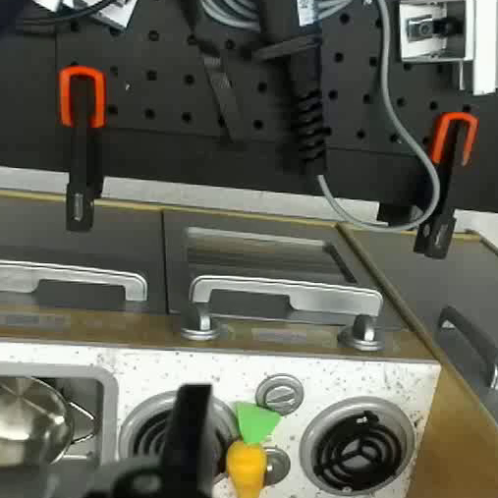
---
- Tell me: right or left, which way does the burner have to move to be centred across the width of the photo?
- left
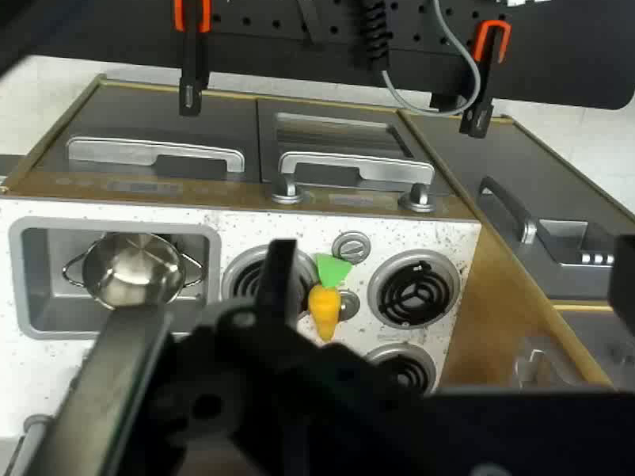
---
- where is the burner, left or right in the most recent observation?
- right
